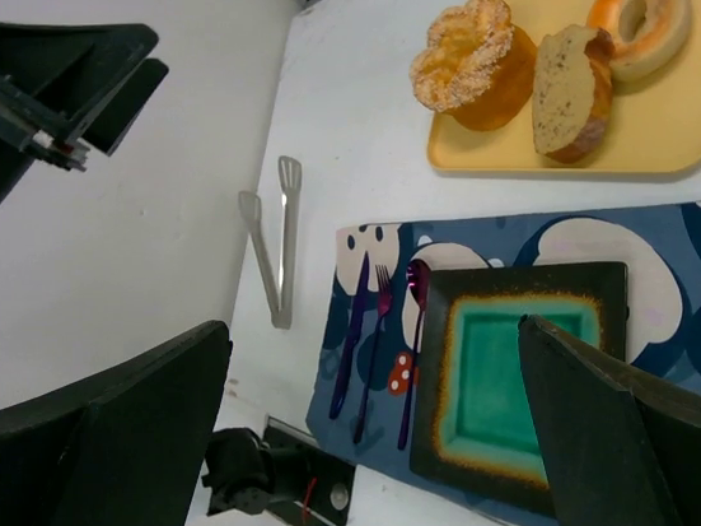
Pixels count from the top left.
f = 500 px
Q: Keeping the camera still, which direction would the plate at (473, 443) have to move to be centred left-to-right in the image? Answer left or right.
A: left
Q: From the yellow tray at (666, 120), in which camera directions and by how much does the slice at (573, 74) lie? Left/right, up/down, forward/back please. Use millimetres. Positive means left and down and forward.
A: [73, -43, 13]
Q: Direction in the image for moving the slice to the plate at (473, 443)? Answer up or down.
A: down
